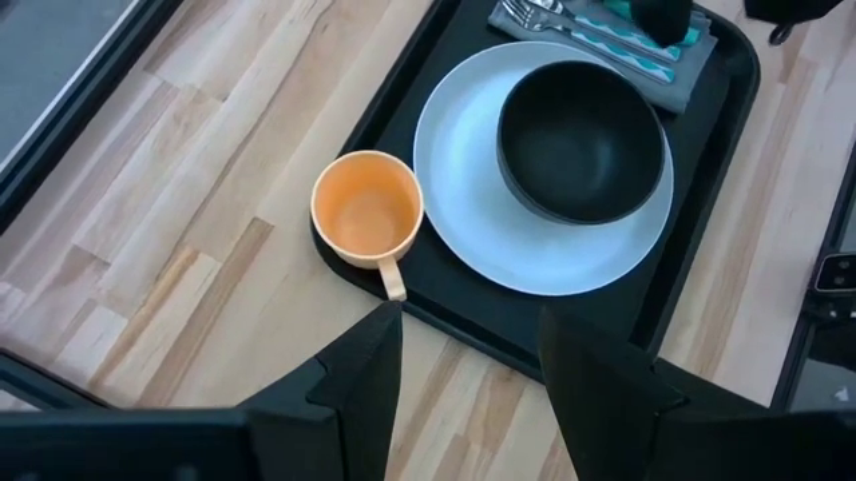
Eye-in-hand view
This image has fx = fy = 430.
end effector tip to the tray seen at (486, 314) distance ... 31.4cm.
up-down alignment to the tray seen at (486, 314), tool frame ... 15.0cm down.
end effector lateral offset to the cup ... 7.1cm to the left.
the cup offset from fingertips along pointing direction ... 29.3cm.
